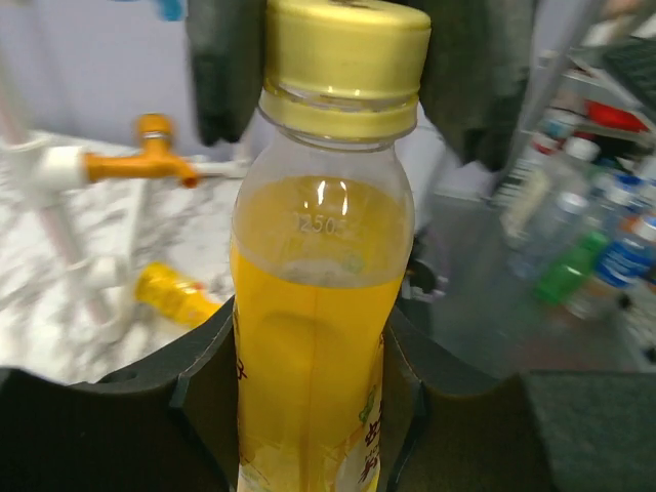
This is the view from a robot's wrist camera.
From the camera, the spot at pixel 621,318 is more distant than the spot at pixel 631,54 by 36.7 centimeters.
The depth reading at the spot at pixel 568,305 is 72.1 centimeters.
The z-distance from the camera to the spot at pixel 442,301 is 69.3 centimeters.
